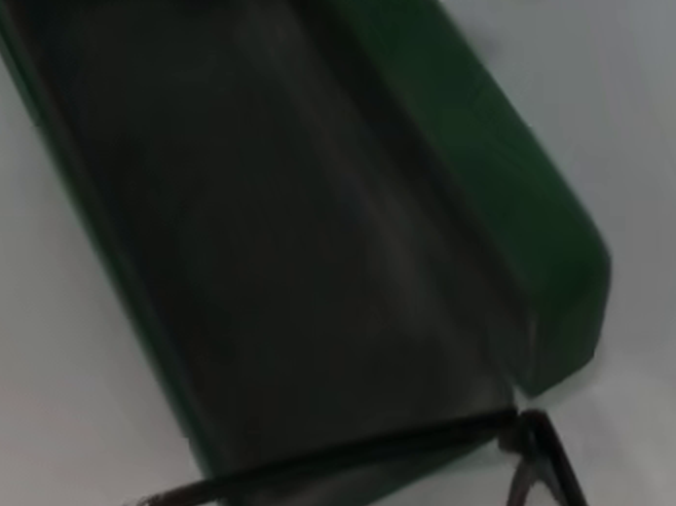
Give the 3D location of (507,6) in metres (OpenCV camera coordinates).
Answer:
(0.043, -0.063, 0.300)

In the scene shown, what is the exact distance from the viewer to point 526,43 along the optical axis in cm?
29.5

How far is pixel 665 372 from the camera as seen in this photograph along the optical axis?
0.859ft

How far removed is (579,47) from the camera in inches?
11.72

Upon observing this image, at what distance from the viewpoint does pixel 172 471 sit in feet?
0.808

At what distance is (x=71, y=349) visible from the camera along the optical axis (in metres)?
0.259

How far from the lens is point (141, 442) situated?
249 millimetres

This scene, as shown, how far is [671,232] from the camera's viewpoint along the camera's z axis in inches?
10.94

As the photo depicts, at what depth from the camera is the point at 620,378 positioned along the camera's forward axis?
259 mm

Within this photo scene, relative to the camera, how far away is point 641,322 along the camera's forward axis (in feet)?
0.874
